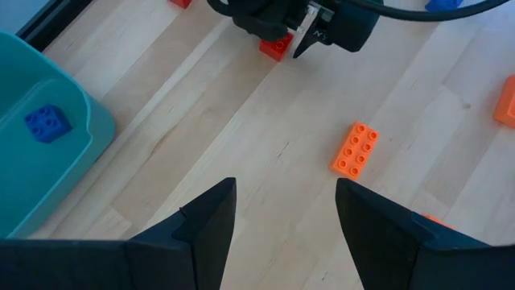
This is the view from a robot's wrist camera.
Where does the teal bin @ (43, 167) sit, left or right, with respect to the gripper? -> Going by the photo, left.
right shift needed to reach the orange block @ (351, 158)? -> yes
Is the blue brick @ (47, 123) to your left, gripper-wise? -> yes
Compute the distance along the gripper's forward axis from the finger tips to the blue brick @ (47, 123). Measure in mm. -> The blue brick @ (47, 123) is 181 millimeters ahead.
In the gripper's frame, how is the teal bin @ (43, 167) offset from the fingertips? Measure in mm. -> In the end effector's own frame, reaching the teal bin @ (43, 167) takes a move of 265 millimeters left, 70 millimeters down and 179 millimeters forward.
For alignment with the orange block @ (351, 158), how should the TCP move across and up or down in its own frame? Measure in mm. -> The gripper should go 96 millimeters right and 60 millimeters down.
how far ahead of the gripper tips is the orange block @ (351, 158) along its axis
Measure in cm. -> Roughly 18.6 centimeters.
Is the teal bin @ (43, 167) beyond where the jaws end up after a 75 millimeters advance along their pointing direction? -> yes
